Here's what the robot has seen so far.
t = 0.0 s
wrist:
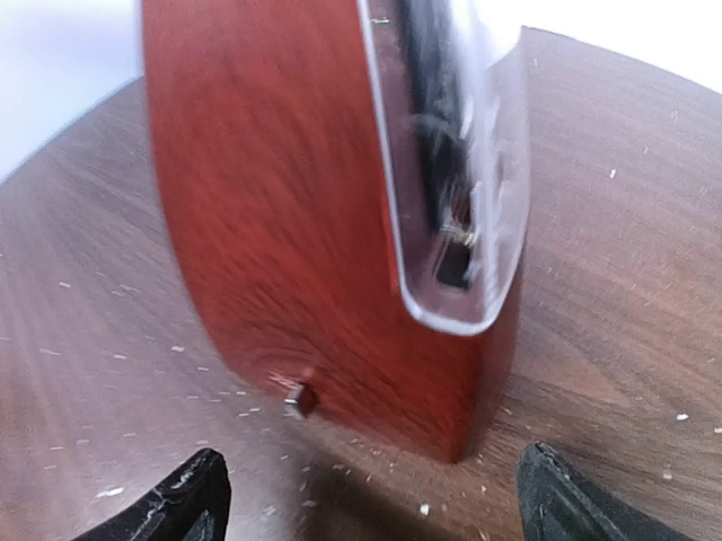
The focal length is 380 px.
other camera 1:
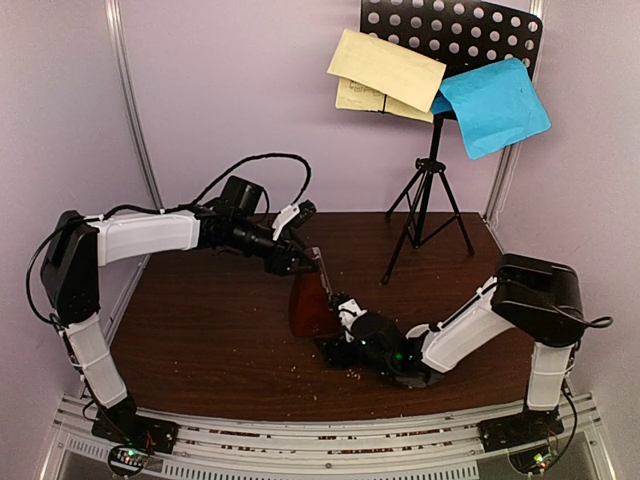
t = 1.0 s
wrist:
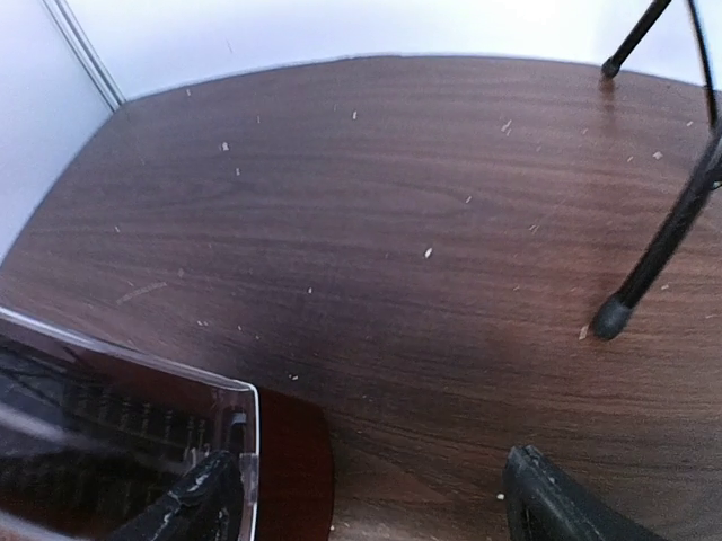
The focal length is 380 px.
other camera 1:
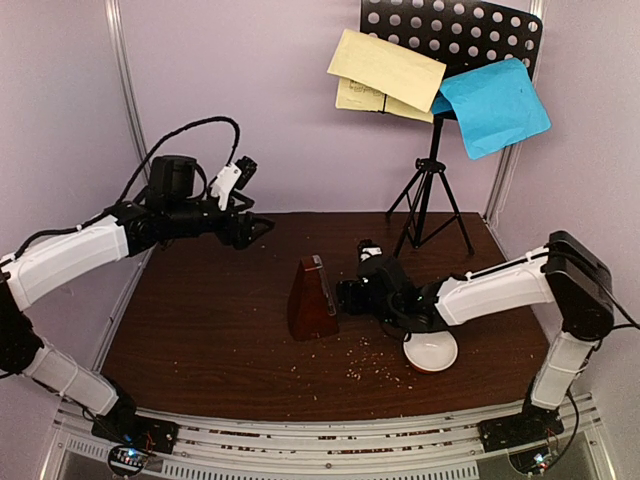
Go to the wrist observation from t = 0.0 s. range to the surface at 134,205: 0.231 m
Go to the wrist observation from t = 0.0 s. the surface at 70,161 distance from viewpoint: 0.304 m
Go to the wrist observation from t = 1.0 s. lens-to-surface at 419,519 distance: 0.158 m
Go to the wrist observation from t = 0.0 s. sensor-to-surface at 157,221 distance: 0.216 m
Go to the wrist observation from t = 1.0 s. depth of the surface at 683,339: 0.172 m
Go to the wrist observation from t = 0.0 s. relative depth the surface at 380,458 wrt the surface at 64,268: -0.080 m
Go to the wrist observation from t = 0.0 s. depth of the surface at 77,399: 0.142 m
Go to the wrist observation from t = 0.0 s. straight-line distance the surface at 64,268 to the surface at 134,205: 0.067 m
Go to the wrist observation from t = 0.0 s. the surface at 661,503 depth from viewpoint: 0.092 m
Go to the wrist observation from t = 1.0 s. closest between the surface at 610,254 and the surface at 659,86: the surface at 610,254
